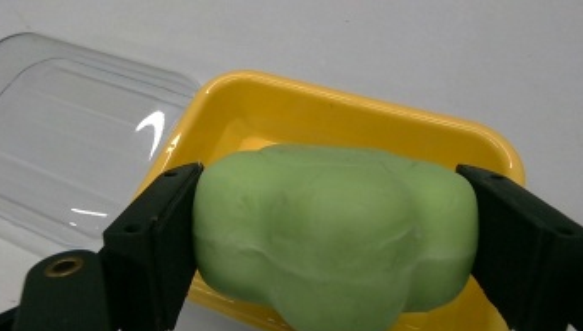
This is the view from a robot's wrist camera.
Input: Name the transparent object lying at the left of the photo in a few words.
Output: A clear lid
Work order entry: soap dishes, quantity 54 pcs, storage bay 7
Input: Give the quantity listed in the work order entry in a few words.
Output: 54 pcs
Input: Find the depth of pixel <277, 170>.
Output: About 7.8 centimetres.
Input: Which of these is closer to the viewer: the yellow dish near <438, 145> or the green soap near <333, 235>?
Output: The green soap.
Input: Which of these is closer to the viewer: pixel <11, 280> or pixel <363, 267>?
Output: Pixel <363, 267>.
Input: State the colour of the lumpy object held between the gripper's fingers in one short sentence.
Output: The lumpy object is pale green.
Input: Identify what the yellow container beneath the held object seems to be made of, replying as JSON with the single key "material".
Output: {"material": "plastic"}
